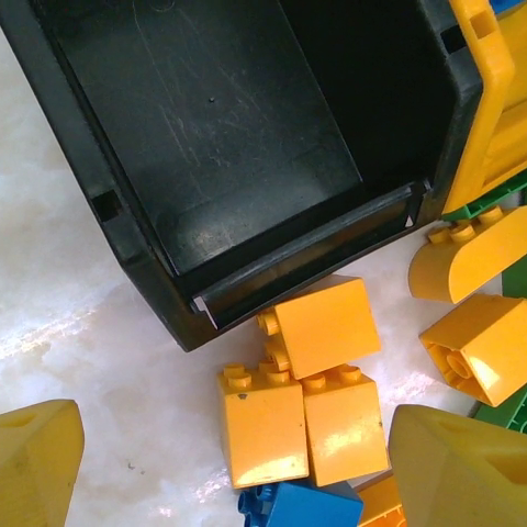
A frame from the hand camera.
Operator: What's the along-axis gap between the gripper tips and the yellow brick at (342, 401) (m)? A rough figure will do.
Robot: About 0.07 m.
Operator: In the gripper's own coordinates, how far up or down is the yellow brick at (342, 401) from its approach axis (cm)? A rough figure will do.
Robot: It's 5 cm down.
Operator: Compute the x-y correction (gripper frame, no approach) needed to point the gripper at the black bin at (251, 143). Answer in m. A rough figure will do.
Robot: It's 0.01 m to the right and 0.04 m up.
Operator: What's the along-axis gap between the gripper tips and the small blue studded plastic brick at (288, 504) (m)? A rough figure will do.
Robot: About 0.05 m.
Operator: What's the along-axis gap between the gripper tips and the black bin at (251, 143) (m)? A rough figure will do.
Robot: About 0.13 m.
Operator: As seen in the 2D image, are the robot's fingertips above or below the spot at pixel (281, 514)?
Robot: The robot's fingertips appear above the spot at pixel (281, 514) in the 2D image.
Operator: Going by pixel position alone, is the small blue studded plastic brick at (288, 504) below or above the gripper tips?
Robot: In the photo, the small blue studded plastic brick at (288, 504) is below the gripper tips.
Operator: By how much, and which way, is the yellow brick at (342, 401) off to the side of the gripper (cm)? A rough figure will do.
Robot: Best guess: 4 cm to the right.
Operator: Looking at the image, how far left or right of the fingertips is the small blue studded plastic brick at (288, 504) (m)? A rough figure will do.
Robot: Approximately 0.02 m to the right.
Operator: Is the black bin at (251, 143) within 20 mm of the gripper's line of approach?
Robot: no
